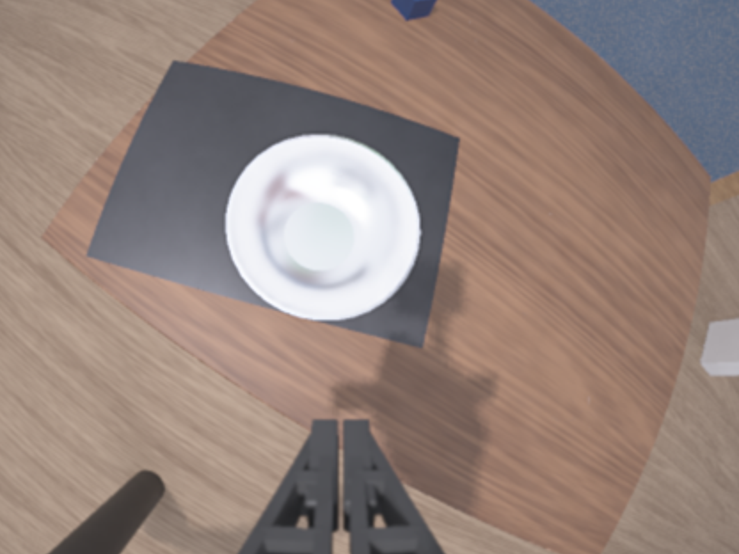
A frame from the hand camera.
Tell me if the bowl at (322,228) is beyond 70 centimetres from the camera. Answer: no
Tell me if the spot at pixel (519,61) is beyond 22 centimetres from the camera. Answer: yes
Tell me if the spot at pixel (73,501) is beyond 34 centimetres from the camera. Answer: yes
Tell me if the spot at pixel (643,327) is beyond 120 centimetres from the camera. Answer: no
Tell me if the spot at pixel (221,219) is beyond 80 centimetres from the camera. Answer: no
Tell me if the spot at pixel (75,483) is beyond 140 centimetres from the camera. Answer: no
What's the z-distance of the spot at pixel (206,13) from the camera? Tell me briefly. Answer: Looks like 109 centimetres.
